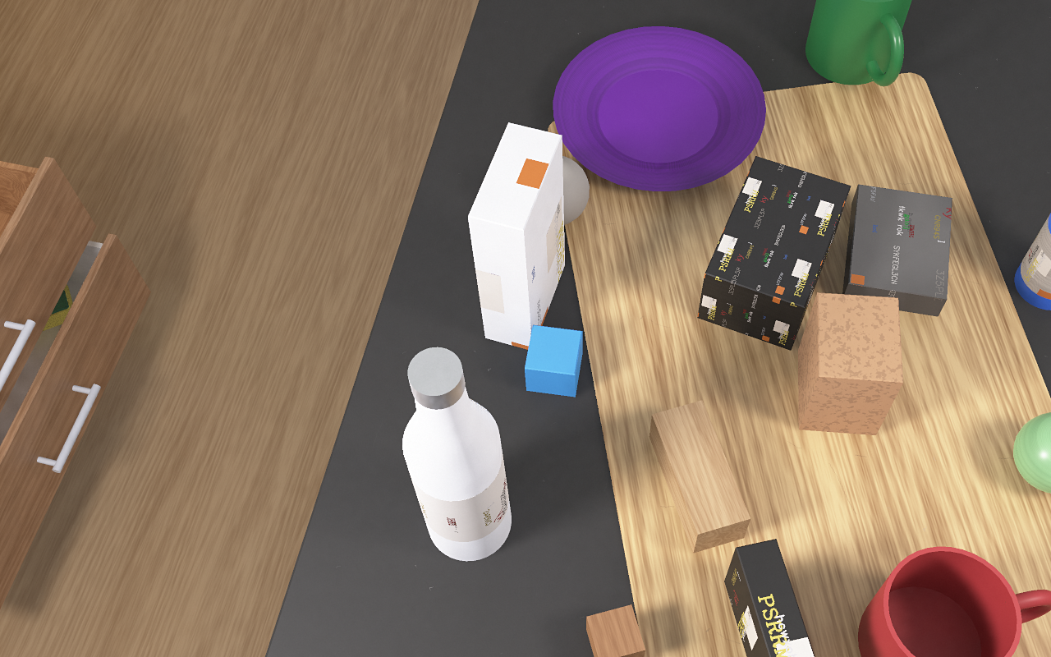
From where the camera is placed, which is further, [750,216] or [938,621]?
[750,216]

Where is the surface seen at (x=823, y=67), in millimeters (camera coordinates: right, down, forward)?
(257, -225, 1028)

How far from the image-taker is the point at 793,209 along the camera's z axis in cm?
89.0

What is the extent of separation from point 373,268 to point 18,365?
2.069 feet

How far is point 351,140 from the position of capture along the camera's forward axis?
6.996ft

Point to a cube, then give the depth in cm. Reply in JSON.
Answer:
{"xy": [553, 360], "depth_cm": 86.9}

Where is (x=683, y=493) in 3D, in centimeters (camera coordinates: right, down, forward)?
(10.8, 11.3, 81.2)

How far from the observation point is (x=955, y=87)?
3.368ft

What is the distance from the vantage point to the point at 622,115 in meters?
1.019

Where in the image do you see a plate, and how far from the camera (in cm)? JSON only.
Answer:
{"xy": [659, 108], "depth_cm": 102.1}

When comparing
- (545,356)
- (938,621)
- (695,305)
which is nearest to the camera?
(938,621)

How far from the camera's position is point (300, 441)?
184.6 centimetres

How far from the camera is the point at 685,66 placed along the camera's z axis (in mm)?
1039

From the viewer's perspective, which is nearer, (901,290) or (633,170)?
(901,290)

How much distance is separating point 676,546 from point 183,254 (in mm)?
1405

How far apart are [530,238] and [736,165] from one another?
9.86 inches

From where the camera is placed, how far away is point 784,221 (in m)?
0.885

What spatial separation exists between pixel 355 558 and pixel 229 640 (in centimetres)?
95.1

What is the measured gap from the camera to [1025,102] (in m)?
1.016
